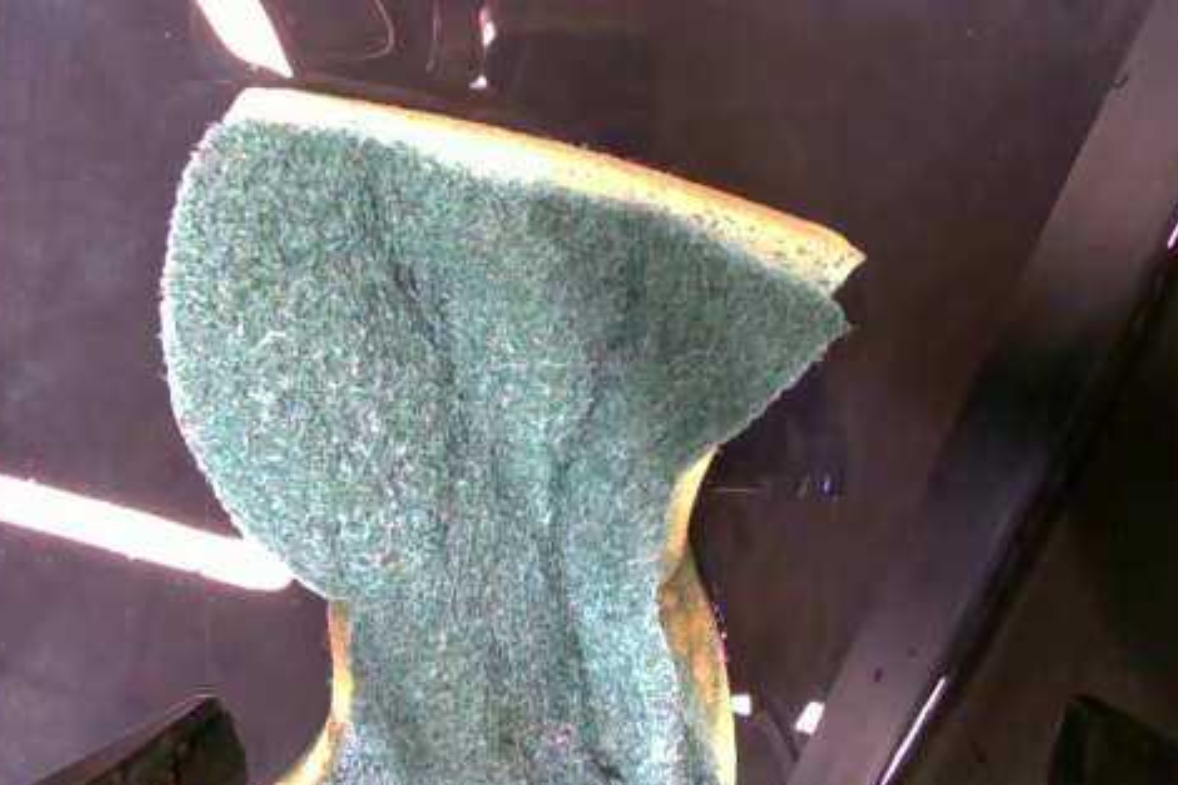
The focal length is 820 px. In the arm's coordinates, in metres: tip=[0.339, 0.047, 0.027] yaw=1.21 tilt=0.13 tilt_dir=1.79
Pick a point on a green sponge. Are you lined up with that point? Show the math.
Green sponge: pixel (472, 452)
Going straight down, the gripper lands at: (635, 707)
Error right in the image ≈ -0.018 m
Error up in the image ≈ 0.035 m
Image right, in the arm's axes = (cos(yaw), sin(yaw)) = (cos(1.21), sin(1.21)) = (0.353, 0.936)
Image up, in the arm's axes = (-sin(yaw), cos(yaw)) = (-0.936, 0.353)
Move = error right × image right + error up × image up = -0.018 × (0.353, 0.936) + 0.035 × (-0.936, 0.353) = (-0.039, -0.004) m
Target = tip + move = (0.339, 0.047) + (-0.039, -0.004) = (0.300, 0.043) m
Length of the move = √((-0.039)² + (-0.004)²) = 0.039 m
Lined up (within 0.02 m)? 0.039 ≥ 0.02, so no
